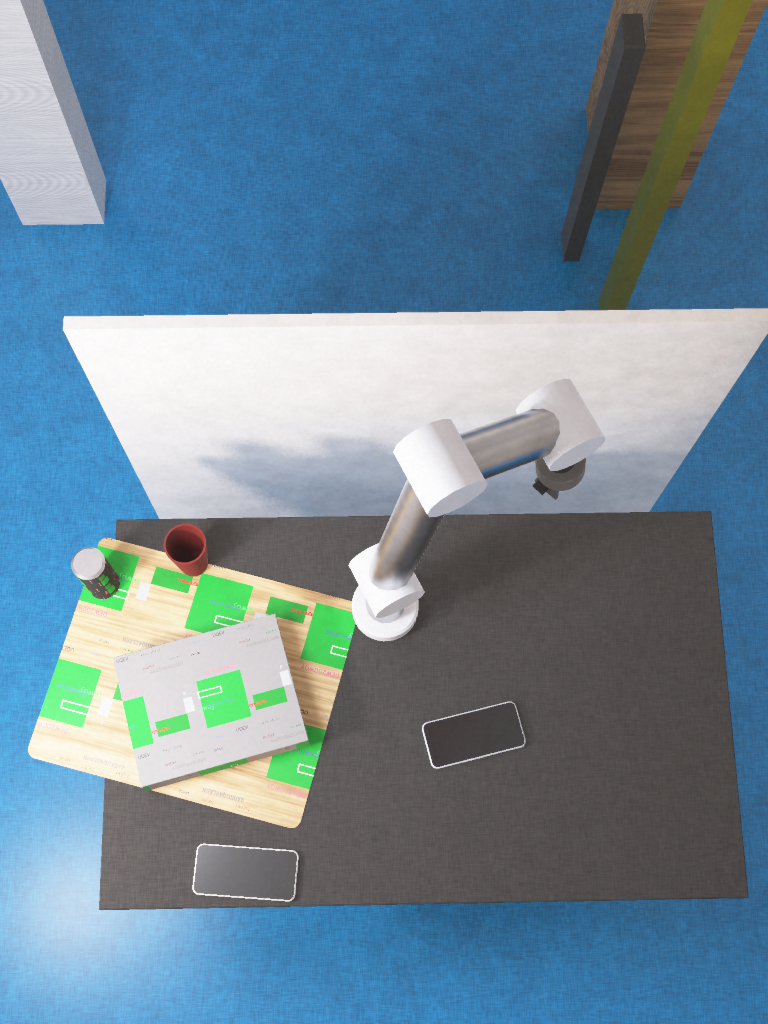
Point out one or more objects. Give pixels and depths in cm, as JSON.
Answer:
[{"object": "box", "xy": [210, 702], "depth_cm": 206.8}, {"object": "can", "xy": [95, 572], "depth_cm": 205.0}]

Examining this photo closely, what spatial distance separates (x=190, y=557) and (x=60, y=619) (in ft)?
2.493

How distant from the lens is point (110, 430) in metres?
2.969

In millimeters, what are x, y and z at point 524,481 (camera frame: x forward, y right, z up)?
(2565, 272, 59)

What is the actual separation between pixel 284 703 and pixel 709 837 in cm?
69.6

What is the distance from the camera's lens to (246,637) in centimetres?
210.0

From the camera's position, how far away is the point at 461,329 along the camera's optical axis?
191.1cm

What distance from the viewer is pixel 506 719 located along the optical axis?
6.938 feet

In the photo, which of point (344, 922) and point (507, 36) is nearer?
point (344, 922)

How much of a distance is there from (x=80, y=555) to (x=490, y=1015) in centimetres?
127.0

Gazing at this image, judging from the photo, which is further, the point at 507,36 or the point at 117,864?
the point at 507,36

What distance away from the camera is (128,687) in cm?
207.4

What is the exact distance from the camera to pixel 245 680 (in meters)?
2.079

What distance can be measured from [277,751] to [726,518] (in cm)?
130.4

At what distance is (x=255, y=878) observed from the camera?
2.037 metres

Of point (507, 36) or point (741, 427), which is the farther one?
point (507, 36)

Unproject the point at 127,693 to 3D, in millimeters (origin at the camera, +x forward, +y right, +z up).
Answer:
(2071, -400, -283)

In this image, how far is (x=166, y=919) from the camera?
8.710ft
